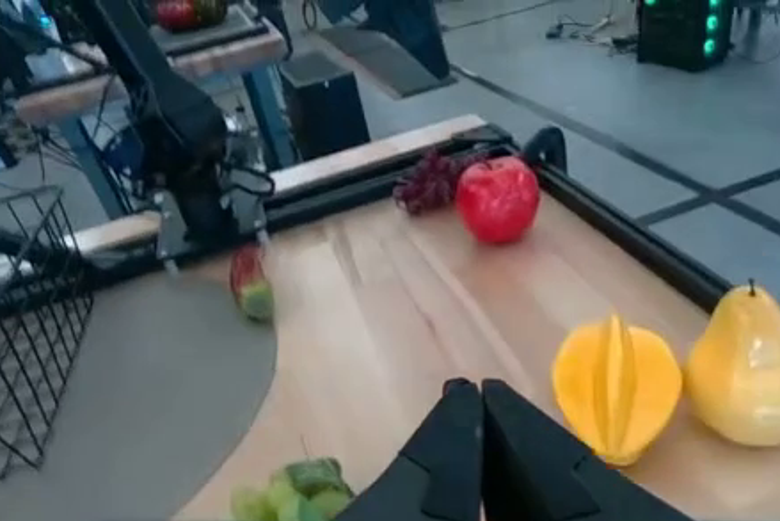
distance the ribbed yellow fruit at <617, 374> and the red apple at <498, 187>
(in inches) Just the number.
10.2
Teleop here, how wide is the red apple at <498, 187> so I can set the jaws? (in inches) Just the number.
3.1
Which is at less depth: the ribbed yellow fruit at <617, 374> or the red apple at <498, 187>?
ribbed yellow fruit
